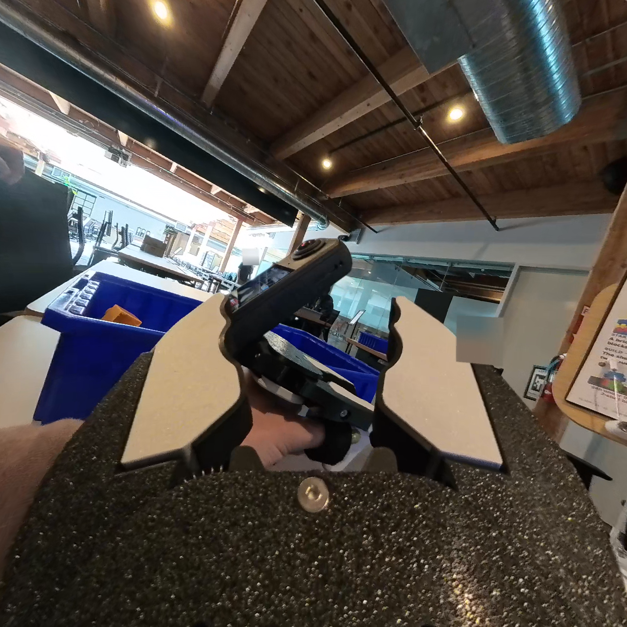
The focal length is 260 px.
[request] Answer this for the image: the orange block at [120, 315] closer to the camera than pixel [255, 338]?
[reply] no
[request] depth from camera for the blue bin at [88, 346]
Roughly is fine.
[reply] 20 cm
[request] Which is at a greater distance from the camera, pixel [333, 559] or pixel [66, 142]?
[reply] pixel [66, 142]
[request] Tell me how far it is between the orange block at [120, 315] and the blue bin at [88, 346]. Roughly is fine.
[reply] 18 cm
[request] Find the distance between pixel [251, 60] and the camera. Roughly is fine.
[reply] 312 cm
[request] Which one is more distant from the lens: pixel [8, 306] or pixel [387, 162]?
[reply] pixel [387, 162]
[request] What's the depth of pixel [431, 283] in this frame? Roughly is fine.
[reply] 462 cm
